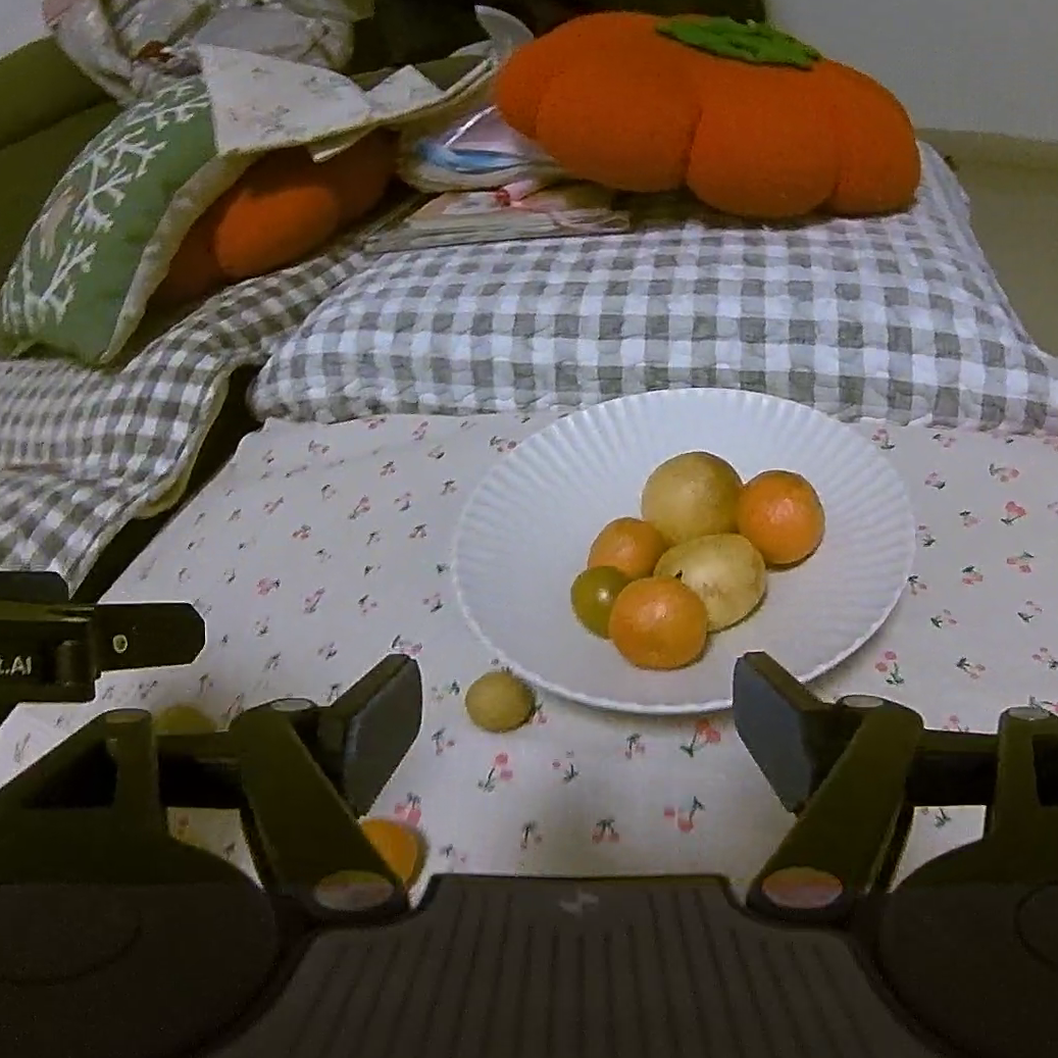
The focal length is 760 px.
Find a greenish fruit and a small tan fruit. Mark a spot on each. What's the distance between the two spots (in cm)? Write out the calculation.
Greenish fruit: pixel (599, 598), depth ≈ 32.2 cm
Small tan fruit: pixel (499, 700), depth ≈ 31.8 cm
Offset in the image plane ≈ 6.2 cm
Depth offset = 32.2 − 31.8 = 0.4 cm
Straight-line distance = √(offset in the image plane² + depth offset²) = √(6.2² + 0.4²) = 6.2 cm
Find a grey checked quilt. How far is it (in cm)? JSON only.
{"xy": [635, 331], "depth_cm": 48.5}
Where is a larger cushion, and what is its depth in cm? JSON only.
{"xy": [716, 116], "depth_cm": 50.0}
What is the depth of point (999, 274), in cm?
139.8
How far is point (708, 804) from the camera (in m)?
0.281
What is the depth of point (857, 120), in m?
0.515
